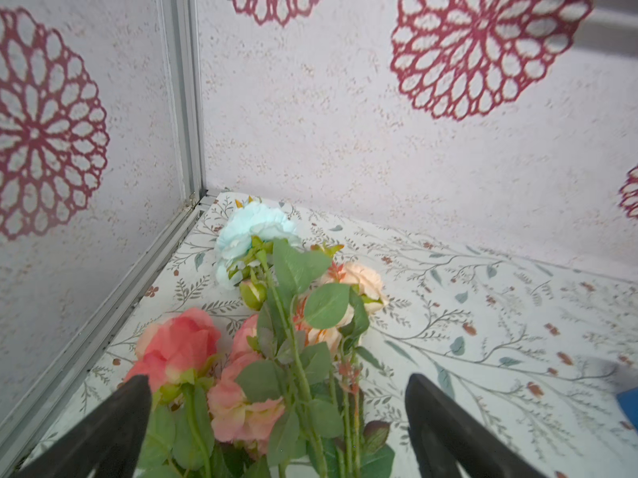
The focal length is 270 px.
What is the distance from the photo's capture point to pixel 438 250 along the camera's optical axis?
43.6 centimetres

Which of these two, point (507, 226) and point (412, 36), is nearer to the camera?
point (412, 36)

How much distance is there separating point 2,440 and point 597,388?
0.558m

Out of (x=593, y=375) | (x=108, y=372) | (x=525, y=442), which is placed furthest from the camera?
(x=593, y=375)

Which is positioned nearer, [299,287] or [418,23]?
[299,287]

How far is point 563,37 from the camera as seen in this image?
341mm

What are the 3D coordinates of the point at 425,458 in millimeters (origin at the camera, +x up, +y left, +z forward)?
(-64, -32, 88)

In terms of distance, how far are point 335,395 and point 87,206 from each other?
1.033 ft

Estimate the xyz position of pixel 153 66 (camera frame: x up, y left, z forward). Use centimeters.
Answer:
(21.7, 22.1, 33.0)

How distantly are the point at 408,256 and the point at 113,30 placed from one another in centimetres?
45.4

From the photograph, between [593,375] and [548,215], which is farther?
[548,215]

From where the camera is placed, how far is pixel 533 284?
416mm

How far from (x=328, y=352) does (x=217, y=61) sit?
0.380 m

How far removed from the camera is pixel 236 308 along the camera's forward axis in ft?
0.959

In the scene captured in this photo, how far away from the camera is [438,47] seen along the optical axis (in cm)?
34.7

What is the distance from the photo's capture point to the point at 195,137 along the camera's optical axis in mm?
413

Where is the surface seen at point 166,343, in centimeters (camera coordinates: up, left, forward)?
(-7.9, 12.2, 20.1)

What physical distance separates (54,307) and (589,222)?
2.396 feet

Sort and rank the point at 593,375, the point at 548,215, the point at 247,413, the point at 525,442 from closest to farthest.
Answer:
the point at 247,413 < the point at 525,442 < the point at 593,375 < the point at 548,215

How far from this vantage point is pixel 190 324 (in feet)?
0.712

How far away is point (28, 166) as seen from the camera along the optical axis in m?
0.203

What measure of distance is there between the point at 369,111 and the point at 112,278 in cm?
40.6

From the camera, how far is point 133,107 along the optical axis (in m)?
0.313
